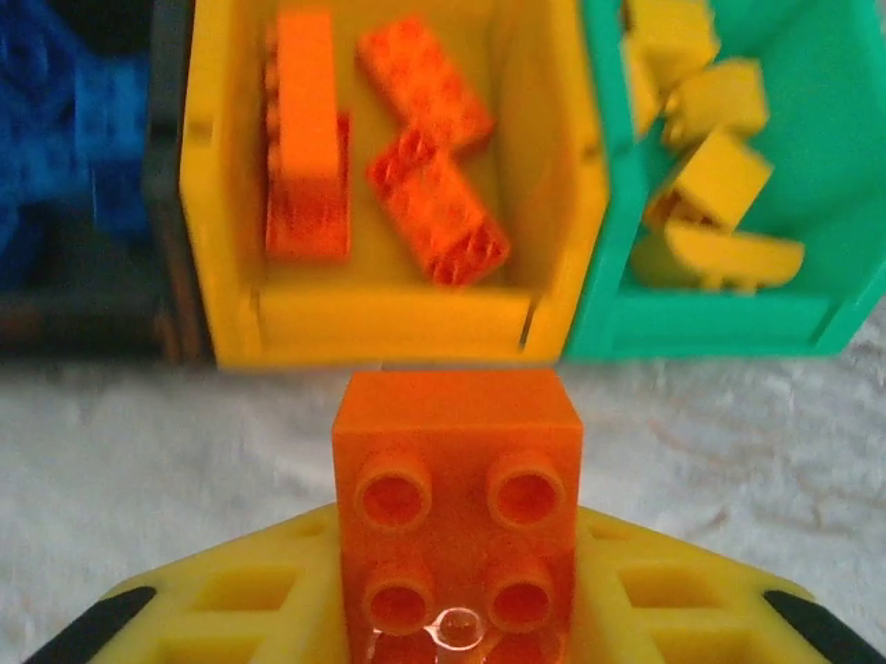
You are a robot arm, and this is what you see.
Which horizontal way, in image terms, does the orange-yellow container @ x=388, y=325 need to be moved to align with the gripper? right
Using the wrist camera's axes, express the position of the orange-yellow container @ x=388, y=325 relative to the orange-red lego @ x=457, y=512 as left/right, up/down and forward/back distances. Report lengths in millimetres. 22 left, 26 up, 112 forward
